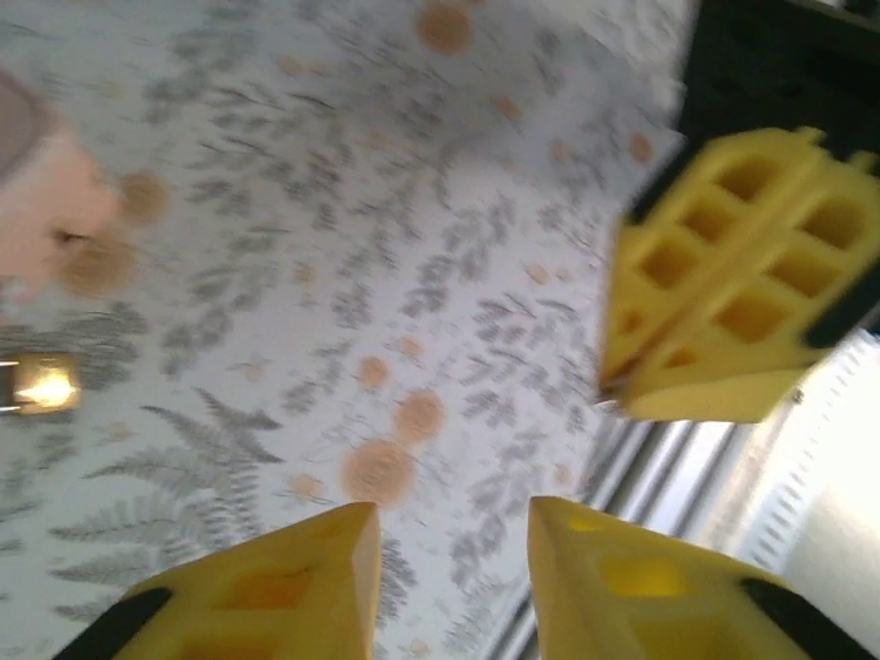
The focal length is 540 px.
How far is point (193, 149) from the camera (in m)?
0.306
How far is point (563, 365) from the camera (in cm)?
34.8
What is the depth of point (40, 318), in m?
0.276
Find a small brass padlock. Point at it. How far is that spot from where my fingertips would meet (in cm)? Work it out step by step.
Where the fingertips would meet: at (455, 526), depth ~ 9.4 cm
Small brass padlock: at (41, 384), depth ~ 25.5 cm
Ahead = object depth - fingertip depth = 25.5 - 9.4 = 16.1 cm
Right of the fingertips ~ -19.6 cm
Down from the fingertips ~ -0.9 cm
Total distance = sqrt(ahead**2 + right**2 + down**2) = sqrt(16.1**2 + (-19.6)**2 + (-0.9)**2) = 25.4 cm
